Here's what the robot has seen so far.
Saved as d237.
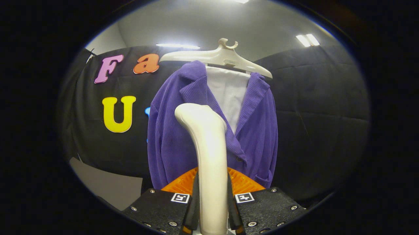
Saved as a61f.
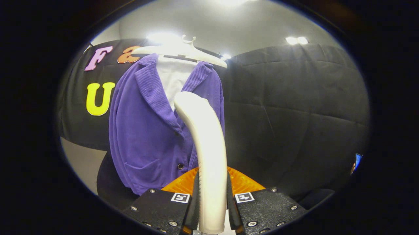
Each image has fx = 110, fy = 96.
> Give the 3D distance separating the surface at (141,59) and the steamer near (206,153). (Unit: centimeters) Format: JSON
{"result_cm": 34.8}
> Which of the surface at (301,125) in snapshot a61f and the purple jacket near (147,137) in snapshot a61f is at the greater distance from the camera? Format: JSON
{"result": "surface at (301,125) in snapshot a61f"}
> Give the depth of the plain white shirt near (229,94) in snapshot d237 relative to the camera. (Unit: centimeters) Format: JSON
{"result_cm": 25.9}
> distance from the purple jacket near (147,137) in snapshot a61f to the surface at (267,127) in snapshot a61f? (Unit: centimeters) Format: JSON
{"result_cm": 64.2}
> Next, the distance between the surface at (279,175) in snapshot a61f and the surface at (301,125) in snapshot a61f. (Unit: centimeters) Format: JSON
{"result_cm": 37.2}
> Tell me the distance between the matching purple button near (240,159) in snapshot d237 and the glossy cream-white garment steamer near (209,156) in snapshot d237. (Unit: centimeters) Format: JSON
{"result_cm": 17.3}
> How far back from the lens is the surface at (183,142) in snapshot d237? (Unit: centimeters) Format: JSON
{"result_cm": 21.5}
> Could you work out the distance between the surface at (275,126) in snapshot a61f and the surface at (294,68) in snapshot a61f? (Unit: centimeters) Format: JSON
{"result_cm": 44.8}
